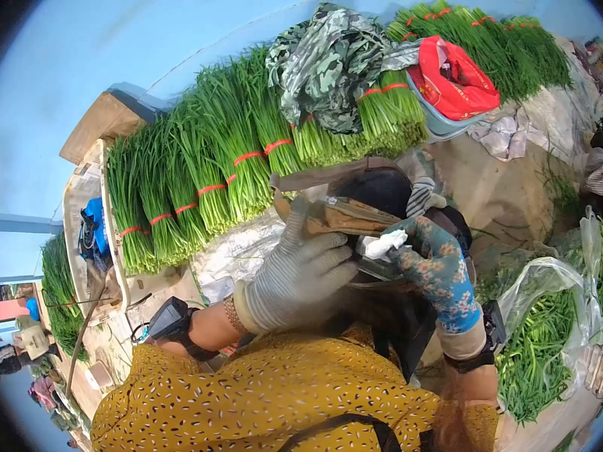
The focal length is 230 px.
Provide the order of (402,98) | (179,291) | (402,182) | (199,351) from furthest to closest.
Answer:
(179,291)
(402,98)
(402,182)
(199,351)

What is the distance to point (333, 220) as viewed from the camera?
27.5 centimetres

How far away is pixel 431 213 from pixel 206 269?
812 mm

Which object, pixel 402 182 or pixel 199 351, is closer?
pixel 199 351

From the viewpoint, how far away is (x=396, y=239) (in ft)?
0.71

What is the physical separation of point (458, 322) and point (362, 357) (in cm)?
12.3

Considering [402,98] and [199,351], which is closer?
[199,351]

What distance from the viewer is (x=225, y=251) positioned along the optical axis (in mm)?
844

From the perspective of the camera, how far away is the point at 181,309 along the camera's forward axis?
254 millimetres

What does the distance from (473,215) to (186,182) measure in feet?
3.42

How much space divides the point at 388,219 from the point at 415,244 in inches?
2.39

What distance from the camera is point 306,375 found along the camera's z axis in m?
0.17

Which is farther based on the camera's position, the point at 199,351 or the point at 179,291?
the point at 179,291

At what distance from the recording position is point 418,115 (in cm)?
49.5

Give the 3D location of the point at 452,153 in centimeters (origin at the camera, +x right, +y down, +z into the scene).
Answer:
(58.9, -28.8, 73.9)

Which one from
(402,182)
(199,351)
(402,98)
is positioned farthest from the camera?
(402,98)

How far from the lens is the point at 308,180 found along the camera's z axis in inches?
13.29

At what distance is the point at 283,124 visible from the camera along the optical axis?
1.864ft

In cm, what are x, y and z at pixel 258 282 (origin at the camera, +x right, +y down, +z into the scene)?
(-5.1, 6.6, 26.2)

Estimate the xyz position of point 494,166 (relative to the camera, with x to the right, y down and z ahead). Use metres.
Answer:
(0.811, -0.257, 0.702)

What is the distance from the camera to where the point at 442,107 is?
480mm

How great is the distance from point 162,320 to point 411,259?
0.30m

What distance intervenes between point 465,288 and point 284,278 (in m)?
0.19
